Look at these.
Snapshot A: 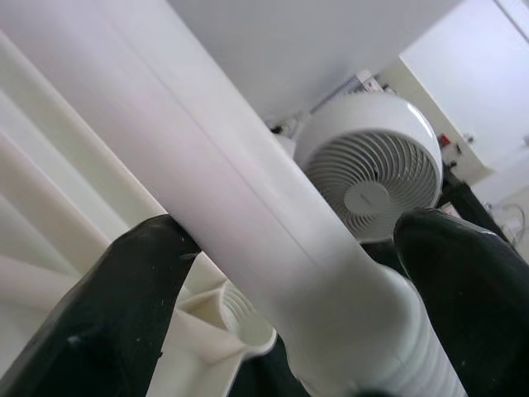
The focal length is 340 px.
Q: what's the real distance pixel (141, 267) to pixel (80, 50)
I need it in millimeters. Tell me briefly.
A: 48 mm or so.
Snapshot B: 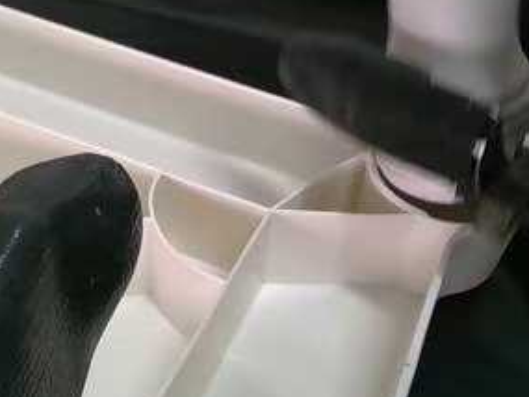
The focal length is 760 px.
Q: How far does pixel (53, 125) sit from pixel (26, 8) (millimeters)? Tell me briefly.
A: Approximately 86 mm.
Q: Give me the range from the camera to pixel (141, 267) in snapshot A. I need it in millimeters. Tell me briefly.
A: About 68 mm.
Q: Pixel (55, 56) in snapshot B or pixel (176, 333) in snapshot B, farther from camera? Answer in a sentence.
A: I think pixel (55, 56) in snapshot B.
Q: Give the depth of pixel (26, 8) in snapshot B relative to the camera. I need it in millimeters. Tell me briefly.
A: About 315 mm from the camera.
